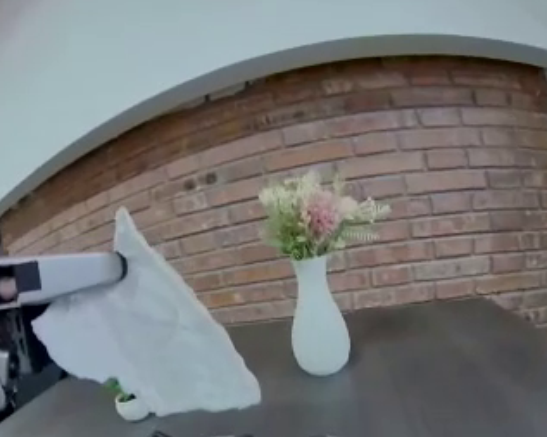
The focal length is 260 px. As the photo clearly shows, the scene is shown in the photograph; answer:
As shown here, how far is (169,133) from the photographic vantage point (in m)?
0.811

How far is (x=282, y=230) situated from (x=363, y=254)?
0.393m

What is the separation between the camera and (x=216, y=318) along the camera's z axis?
767 mm

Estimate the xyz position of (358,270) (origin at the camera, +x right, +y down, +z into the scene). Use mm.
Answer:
(234, 135, 690)

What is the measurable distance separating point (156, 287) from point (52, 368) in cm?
76.7

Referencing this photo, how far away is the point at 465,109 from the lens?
0.649m

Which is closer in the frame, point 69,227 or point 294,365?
point 294,365

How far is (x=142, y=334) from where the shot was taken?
15.0 centimetres

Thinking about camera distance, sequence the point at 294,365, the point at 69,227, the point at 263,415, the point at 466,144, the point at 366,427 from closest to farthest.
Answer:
the point at 366,427 < the point at 263,415 < the point at 294,365 < the point at 466,144 < the point at 69,227

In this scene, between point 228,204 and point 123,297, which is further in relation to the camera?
point 228,204

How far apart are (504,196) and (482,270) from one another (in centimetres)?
22.4

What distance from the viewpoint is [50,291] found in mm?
141

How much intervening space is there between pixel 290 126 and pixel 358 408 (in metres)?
0.689

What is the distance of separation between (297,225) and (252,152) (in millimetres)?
448

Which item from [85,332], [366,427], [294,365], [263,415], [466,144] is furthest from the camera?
[466,144]

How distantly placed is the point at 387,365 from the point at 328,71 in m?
0.746

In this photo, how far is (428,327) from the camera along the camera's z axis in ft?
1.597

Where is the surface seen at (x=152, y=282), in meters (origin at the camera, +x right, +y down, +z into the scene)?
(-0.083, 0.040, 0.166)

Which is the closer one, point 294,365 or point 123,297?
point 123,297

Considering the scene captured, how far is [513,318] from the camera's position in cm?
42.8

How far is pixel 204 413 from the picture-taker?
330 mm

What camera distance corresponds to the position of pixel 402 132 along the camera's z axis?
0.683 meters

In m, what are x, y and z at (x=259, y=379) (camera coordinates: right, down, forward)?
(-0.029, 0.290, 0.414)
